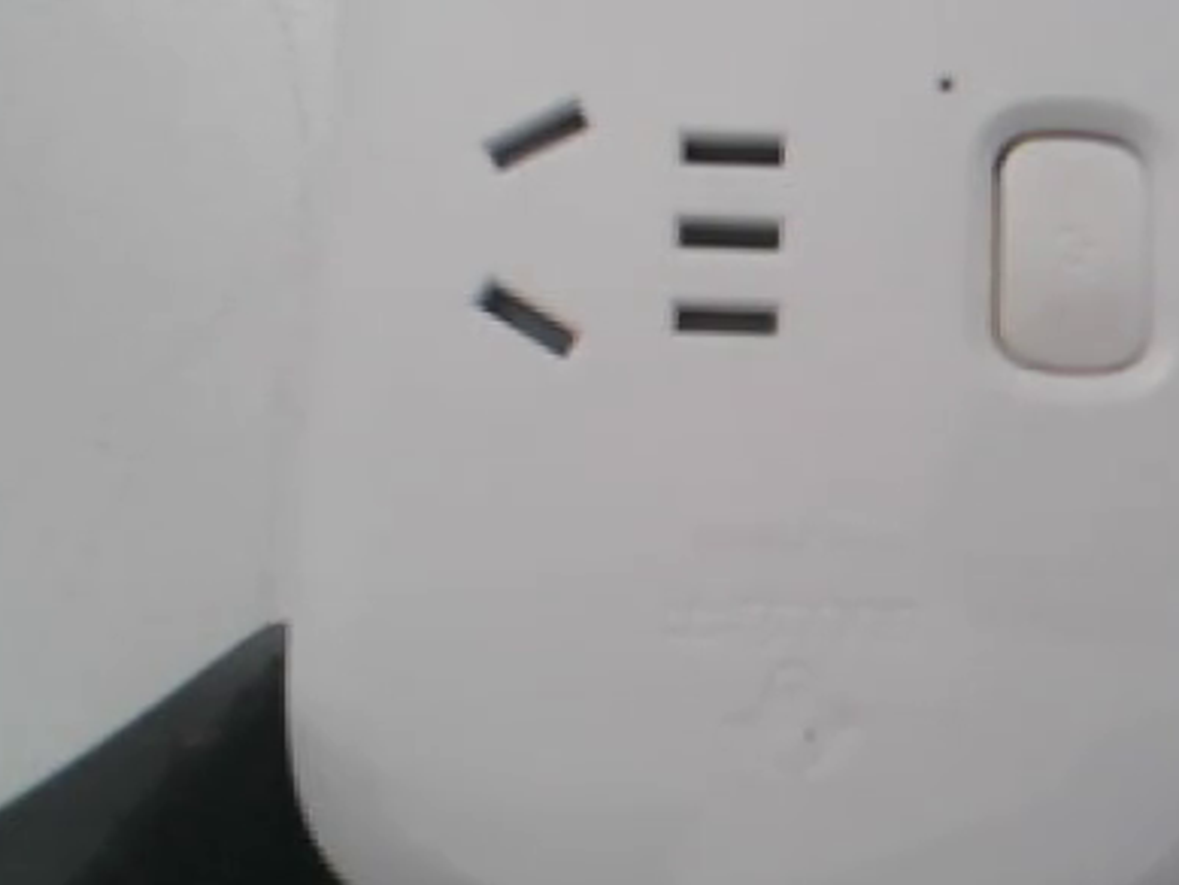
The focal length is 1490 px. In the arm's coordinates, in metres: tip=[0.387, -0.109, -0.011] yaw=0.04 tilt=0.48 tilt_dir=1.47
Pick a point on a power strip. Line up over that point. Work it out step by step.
Power strip: pixel (795, 489)
Where the gripper would land: (794, 787)
Gap right in the image ~ -0.001 m
Gap up in the image ~ 0.023 m
Image right, in the arm's axes = (cos(yaw), sin(yaw)) = (cos(0.04), sin(0.04)) = (0.999, 0.040)
Image up, in the arm's axes = (-sin(yaw), cos(yaw)) = (-0.040, 0.999)
Move = gap right * image right + gap up * image up = -0.001 * (0.999, 0.040) + 0.023 * (-0.040, 0.999) = (-0.002, 0.023) m
Goal = tip + move = (0.387, -0.109) + (-0.002, 0.023) = (0.385, -0.086) m
Length of the move = sqrt((-0.002)**2 + 0.023**2) = 0.023 m
Lined up before the move (within 0.02 m)? 0.023 >= 0.02, so no
